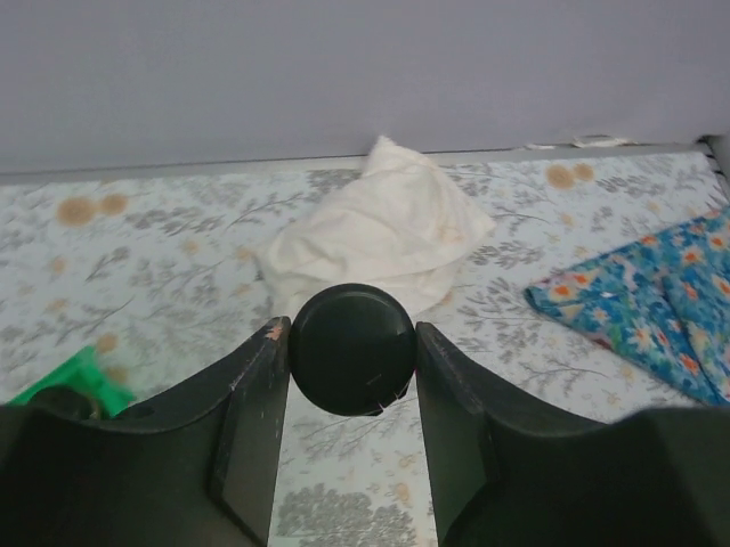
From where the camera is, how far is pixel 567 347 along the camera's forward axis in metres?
0.516

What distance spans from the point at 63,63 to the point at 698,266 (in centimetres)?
72.7

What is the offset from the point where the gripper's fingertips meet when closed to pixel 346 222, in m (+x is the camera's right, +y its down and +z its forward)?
(-0.009, -0.075, 0.315)

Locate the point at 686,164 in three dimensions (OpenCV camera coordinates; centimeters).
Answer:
(48.5, -16.6, 65.0)

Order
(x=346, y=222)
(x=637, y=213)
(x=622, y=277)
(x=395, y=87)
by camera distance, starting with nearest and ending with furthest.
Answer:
(x=346, y=222) < (x=395, y=87) < (x=622, y=277) < (x=637, y=213)

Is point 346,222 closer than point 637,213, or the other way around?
point 346,222

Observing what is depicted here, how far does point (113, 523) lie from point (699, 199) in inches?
30.94

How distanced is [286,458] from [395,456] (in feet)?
0.353

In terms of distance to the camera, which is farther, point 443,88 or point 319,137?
point 319,137

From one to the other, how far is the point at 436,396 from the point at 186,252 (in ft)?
1.474

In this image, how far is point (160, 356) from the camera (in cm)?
45.5

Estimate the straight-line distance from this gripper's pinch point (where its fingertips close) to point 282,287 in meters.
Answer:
0.334

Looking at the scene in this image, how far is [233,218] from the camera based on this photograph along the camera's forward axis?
0.525 meters

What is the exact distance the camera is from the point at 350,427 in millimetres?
452

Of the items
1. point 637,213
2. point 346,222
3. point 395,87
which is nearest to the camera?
point 346,222

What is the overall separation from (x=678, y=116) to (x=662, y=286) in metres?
0.282

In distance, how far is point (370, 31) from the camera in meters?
0.434

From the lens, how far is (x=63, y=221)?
496mm

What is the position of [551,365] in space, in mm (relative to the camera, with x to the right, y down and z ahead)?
(222, 99, 505)

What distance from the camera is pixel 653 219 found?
0.603 metres

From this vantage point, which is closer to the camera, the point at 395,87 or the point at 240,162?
the point at 395,87

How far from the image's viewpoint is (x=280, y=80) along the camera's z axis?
1.544 ft

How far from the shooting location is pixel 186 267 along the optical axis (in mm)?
494

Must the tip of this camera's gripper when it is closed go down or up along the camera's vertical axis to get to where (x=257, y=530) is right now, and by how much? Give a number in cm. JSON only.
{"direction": "down", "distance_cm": 4.0}

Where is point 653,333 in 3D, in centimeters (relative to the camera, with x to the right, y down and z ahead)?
(34.0, 6.4, 50.7)

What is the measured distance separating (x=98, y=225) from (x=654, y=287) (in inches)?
25.95

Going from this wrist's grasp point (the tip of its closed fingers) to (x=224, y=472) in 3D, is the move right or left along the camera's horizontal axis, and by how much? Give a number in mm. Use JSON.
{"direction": "left", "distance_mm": 21}
